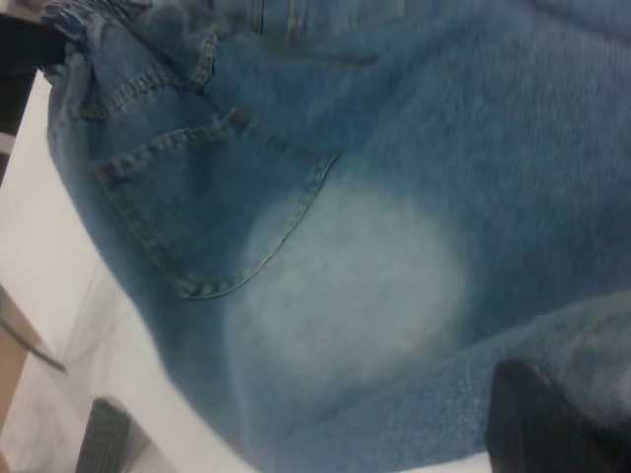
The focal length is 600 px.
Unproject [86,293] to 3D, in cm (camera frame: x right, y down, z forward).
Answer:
(-21.3, 4.8, 57.3)

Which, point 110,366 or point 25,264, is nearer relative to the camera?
point 110,366

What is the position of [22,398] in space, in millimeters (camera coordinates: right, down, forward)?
(-668, 360, 1400)

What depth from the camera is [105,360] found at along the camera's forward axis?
0.52m

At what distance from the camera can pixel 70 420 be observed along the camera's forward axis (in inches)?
47.58

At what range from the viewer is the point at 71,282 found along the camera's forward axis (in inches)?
23.62

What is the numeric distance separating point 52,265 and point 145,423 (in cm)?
25.6

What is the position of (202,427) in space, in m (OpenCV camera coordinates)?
(-0.075, 0.127, 0.415)

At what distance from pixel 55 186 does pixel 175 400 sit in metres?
0.34

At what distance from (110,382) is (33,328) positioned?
0.632 feet

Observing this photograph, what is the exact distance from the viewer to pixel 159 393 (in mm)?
457

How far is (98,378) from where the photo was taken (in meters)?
0.53

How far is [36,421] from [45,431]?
0.170 ft

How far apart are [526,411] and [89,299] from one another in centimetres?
52.4

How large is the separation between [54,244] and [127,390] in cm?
23.2

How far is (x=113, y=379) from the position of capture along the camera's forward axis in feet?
1.66

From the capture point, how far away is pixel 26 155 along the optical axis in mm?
757

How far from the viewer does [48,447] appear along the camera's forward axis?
1255 millimetres

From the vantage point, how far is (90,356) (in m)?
0.54
